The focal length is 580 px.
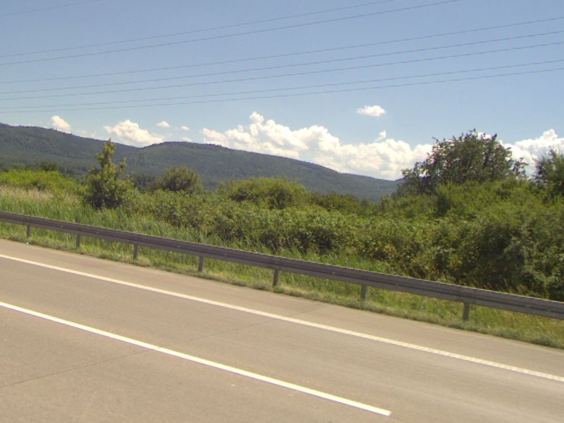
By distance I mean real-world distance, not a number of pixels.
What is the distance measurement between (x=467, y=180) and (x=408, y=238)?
4055cm

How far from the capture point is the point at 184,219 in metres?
23.7

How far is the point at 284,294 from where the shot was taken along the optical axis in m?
12.9

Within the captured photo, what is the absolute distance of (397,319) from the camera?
11911 mm

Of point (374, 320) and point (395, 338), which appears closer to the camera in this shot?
point (395, 338)

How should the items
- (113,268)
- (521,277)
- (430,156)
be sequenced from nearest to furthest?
(113,268), (521,277), (430,156)

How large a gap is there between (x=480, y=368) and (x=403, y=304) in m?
7.03

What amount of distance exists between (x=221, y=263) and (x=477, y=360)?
9642 millimetres

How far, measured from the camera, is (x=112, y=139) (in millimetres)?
26496

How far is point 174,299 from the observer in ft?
32.5

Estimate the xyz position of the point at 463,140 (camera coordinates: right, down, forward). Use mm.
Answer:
(17474, -6809, 62410)

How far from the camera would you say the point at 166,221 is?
78.7 feet

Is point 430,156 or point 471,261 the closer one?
point 471,261

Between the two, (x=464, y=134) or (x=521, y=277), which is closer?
(x=521, y=277)

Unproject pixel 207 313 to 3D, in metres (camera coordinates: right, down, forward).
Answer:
(-1.16, 1.52, 8.92)

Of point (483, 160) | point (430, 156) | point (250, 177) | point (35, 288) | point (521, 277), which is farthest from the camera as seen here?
point (430, 156)

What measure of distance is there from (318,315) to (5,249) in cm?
792

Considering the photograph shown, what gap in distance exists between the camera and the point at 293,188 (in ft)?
113

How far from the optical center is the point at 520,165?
61.2 m

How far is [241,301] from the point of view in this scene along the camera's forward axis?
11042 mm

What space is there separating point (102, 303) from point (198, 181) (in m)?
43.0

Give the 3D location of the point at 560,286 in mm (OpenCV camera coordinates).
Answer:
(7952, 2092, 19008)

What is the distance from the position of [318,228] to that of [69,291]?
13.3m
